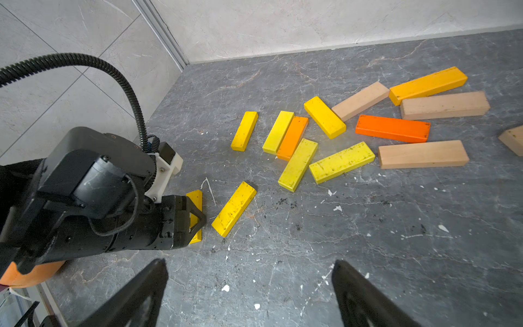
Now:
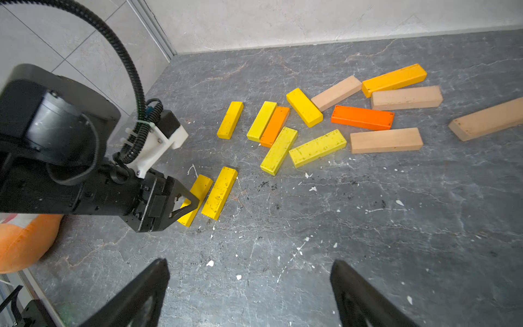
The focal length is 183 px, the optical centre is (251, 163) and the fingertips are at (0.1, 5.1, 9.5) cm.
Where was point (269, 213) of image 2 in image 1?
[288, 235]
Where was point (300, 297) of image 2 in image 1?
out of view
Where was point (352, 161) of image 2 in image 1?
[381, 177]
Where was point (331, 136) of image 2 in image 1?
[356, 149]
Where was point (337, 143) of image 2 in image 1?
[364, 157]
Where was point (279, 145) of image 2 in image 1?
[298, 158]
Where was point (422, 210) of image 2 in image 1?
[472, 238]
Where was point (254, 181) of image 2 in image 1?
[271, 197]
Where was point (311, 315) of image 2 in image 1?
out of view
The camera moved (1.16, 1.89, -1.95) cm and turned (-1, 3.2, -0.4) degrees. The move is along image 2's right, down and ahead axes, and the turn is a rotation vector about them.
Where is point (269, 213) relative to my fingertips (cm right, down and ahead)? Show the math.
Same point in image 1: (288, 235)
Lens distortion: small, but non-square pixels can throw off triangulation
Estimated depth ~ 29.5 cm
Right of the camera ~ 2.8 cm
Down from the camera ~ 7.6 cm
From the fingertips = (right, down, depth) - fingertips = (2.8, 7.6, 29.5) - (0.1, 5.1, 9.5) = (2.7, 2.5, 20.0) cm
Would closing now pinch that exact spot? no
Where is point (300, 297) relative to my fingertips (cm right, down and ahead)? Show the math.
Same point in image 1: out of view, so can't triangulate
Estimated depth ~ 23.4 cm
Right of the camera ~ 6.2 cm
Down from the camera ~ 16.0 cm
From the fingertips = (right, down, depth) - fingertips = (6.2, 16.0, 23.4) - (0.1, 5.1, 9.5) = (6.1, 10.9, 13.9) cm
Would closing now pinch that exact spot? no
